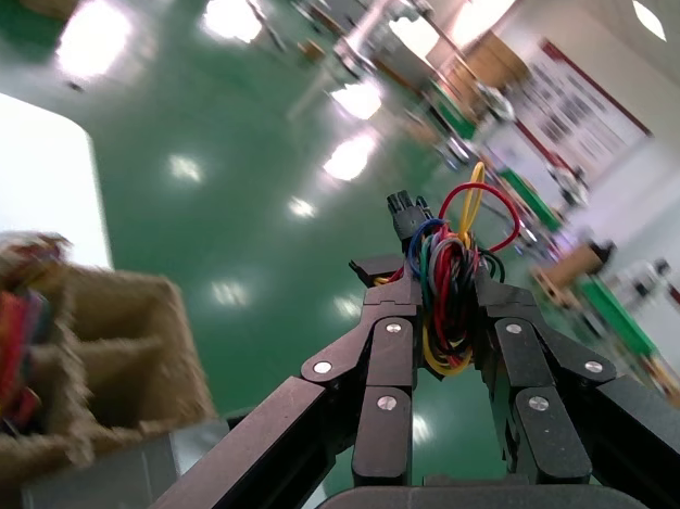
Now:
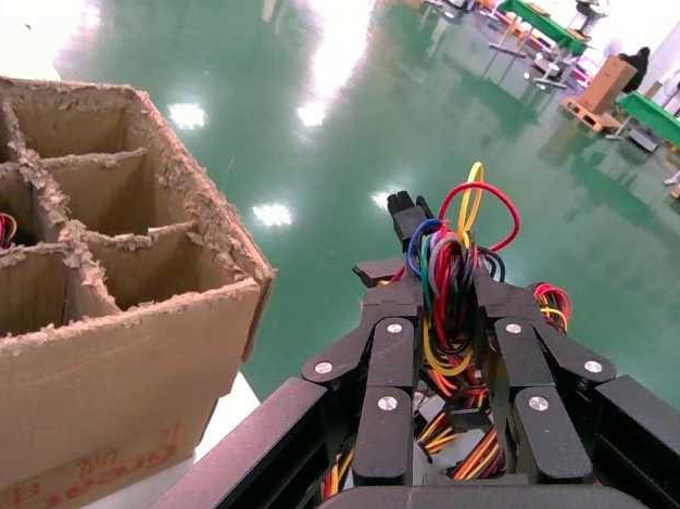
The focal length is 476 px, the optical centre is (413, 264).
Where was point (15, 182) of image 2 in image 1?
[50, 363]
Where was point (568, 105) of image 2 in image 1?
[535, 273]
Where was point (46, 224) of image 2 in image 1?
[62, 408]
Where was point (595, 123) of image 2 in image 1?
[556, 296]
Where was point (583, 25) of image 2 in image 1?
[564, 210]
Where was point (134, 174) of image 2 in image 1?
[144, 360]
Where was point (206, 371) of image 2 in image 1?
out of view
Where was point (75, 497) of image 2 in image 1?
out of view
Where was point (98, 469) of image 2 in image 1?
out of view
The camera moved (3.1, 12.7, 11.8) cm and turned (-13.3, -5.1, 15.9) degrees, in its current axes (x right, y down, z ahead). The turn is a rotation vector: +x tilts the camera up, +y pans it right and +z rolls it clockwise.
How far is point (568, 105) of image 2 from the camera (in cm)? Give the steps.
Same point in image 1: (535, 273)
Lens distortion: small
With the camera's turn undone = (535, 273) rotated by (13.3, 5.1, -15.9) degrees = (567, 119)
Shift in y = 119 - 105 = 14 px
Pixels from centre = 119 - 264 = -145 px
Depth = (focal length * move down - pixels from centre * move ahead) / shift = (476 * 12.7 - (-145) * 11.8) / 14 = (6045.2 - (-1711)) / 14 = 7756.2 / 14 = 554.0 cm
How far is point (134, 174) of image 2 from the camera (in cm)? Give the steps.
Same point in image 1: (144, 360)
Lens distortion: small
With the camera's turn undone = (144, 360) rotated by (13.3, 5.1, -15.9) degrees = (224, 307)
Shift in y = 307 - 174 = 133 px
Pixels from centre = 307 - 264 = 43 px
Depth = (focal length * move down - pixels from centre * move ahead) / shift = (476 * 12.7 - 43 * 11.8) / 133 = (6045.2 - 507.4) / 133 = 5537.8 / 133 = 41.6 cm
